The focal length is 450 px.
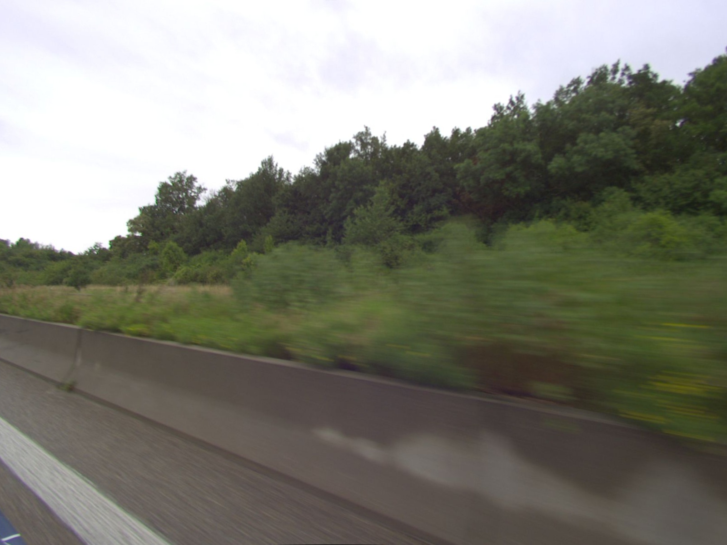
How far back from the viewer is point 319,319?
5.38 m

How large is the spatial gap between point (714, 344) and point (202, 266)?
56529 millimetres

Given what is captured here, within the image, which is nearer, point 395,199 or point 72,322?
point 72,322

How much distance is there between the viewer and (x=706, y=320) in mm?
2128

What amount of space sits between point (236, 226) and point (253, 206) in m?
3.61

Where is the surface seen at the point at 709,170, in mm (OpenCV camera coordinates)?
(23077, -6638, 31986)

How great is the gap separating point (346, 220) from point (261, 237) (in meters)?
12.0

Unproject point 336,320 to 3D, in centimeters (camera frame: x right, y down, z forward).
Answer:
(-32, 56, 539)

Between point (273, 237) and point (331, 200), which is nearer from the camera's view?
point (331, 200)

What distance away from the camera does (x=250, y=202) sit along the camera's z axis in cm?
6496

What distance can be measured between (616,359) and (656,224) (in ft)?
92.8

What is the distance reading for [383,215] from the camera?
141 feet

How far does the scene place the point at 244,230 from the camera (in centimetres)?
6292

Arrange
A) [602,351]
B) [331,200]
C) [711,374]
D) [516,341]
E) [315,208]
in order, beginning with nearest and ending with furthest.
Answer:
1. [711,374]
2. [602,351]
3. [516,341]
4. [331,200]
5. [315,208]

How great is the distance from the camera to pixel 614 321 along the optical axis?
2214mm

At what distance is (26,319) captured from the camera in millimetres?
7665

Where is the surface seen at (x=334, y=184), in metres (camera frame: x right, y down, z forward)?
(-3.39, -9.94, 52.28)

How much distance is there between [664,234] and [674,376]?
26.4m

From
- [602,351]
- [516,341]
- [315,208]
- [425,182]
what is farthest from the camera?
[315,208]

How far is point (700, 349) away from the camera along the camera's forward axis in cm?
206

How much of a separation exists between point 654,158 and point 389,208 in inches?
848

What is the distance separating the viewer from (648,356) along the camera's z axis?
219 cm
